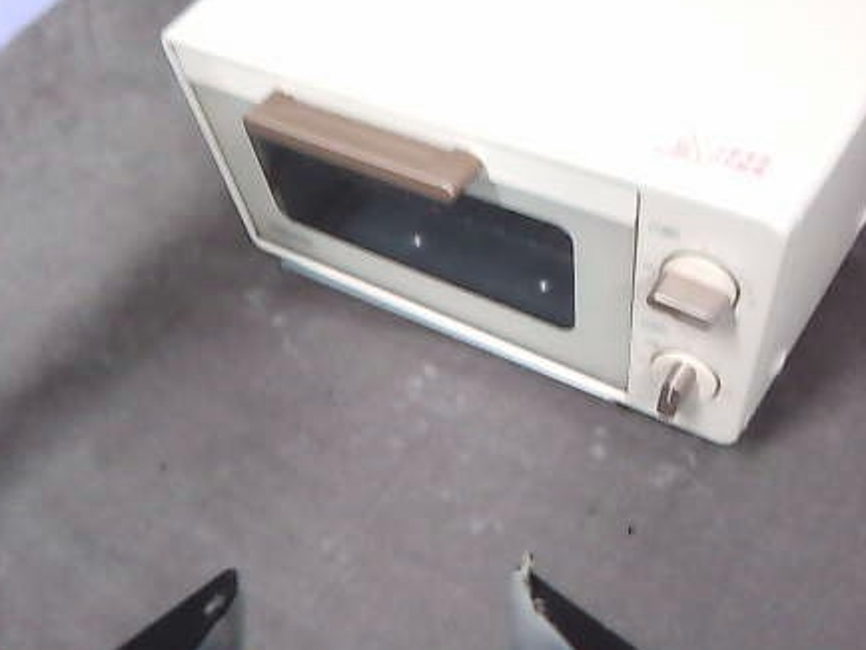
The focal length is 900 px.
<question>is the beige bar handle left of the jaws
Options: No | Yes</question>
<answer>No</answer>
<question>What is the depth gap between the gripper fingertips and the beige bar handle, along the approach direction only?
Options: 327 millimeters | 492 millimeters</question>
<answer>327 millimeters</answer>
